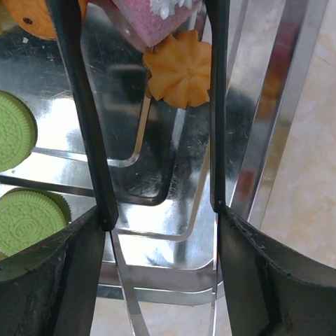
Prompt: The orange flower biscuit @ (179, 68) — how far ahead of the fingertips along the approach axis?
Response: 7 cm

